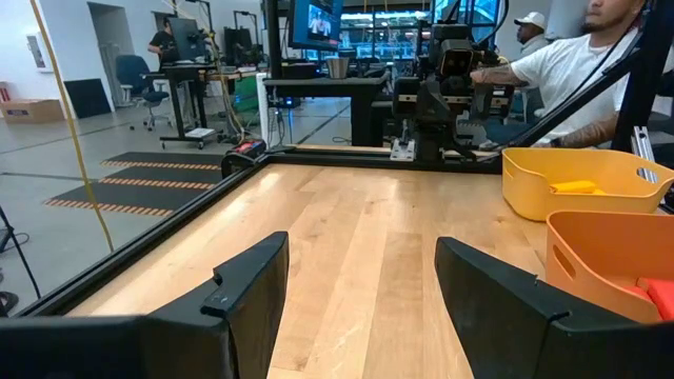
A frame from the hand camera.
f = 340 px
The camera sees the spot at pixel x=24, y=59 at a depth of 4.843 metres.
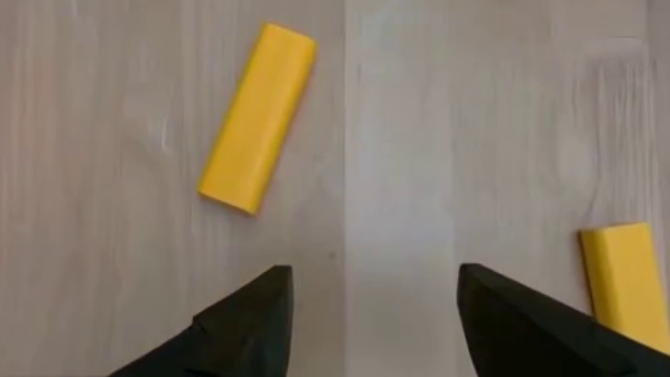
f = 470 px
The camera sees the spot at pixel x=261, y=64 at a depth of 0.187 metres.
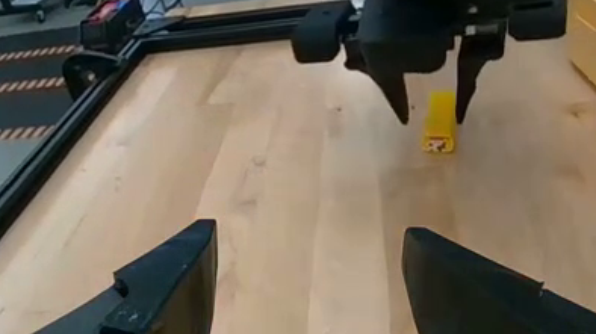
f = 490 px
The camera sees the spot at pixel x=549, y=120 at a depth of 0.408 metres.
